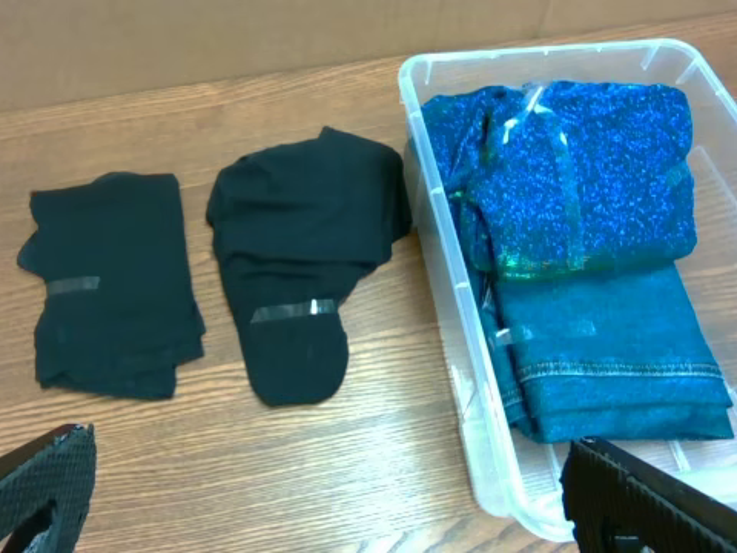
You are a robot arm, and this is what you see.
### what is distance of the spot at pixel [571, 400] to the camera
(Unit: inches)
14.7 inches.

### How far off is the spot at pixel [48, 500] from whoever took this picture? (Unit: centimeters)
It's 7.6 centimeters away.

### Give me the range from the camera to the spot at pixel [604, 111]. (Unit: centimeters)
Depth: 41.3 centimeters.

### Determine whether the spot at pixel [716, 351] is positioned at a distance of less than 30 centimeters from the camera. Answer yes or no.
no

